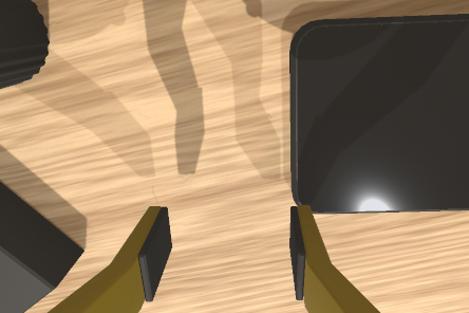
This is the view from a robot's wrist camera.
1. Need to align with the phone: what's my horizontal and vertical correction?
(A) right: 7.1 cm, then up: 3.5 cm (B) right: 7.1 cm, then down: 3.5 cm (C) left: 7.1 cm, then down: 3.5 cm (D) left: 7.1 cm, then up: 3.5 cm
(A) right: 7.1 cm, then up: 3.5 cm
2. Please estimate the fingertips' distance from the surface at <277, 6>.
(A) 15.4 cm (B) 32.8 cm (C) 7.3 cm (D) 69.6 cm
(C) 7.3 cm
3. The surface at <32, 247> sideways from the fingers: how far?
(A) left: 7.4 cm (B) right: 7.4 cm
(A) left: 7.4 cm
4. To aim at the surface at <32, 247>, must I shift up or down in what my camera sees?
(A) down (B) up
(A) down
